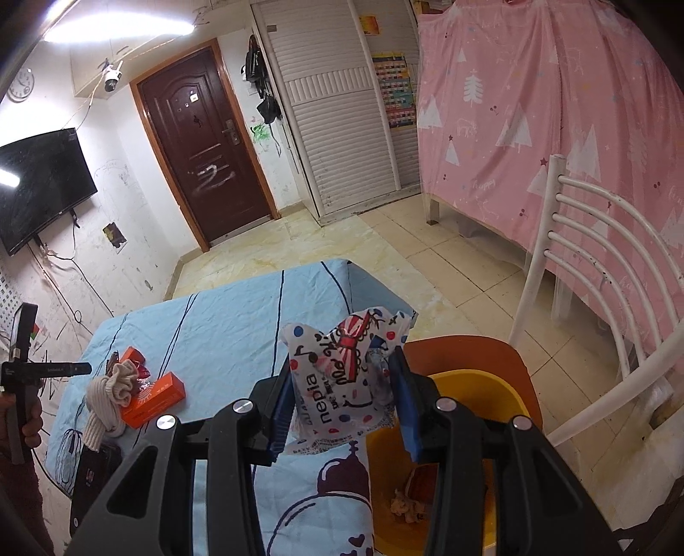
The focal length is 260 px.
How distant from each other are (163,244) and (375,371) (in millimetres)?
2708

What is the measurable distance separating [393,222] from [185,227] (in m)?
2.013

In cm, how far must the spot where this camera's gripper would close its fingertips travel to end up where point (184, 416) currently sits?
20.2

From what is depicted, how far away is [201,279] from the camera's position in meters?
2.031

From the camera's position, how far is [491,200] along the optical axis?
3.686 feet

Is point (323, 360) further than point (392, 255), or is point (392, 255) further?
point (392, 255)

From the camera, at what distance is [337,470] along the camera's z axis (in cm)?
15.4

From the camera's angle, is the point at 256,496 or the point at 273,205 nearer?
the point at 256,496

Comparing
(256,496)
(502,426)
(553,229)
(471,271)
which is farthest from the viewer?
(471,271)

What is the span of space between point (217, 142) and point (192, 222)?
82.5 cm

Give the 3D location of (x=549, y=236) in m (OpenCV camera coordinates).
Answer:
(0.364, -0.098, 0.352)

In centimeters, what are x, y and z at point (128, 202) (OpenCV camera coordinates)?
(-181.4, -75.1, 156.6)

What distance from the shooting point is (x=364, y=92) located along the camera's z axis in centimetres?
158.7

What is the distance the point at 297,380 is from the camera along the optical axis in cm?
9.3

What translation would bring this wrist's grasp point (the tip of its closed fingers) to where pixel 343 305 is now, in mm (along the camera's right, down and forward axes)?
(-1, -22, 150)

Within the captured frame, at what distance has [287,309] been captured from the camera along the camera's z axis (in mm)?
296

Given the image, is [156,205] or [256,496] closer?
[256,496]

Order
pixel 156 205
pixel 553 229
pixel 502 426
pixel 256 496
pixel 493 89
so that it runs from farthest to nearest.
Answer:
1. pixel 156 205
2. pixel 493 89
3. pixel 553 229
4. pixel 256 496
5. pixel 502 426

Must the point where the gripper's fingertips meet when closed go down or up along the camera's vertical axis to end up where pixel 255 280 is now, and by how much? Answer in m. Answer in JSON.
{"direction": "up", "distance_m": 0.053}

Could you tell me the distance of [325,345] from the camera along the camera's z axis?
0.096m

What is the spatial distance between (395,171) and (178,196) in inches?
80.27

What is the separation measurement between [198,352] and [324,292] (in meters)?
0.171

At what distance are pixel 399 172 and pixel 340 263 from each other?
2099mm

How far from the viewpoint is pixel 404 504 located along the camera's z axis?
0.323 meters

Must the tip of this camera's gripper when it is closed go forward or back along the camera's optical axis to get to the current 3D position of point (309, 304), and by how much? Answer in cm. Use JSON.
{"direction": "forward", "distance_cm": 16.2}

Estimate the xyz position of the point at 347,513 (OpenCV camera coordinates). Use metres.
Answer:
(0.003, 0.147, 0.128)

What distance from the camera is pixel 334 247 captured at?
1.860 metres
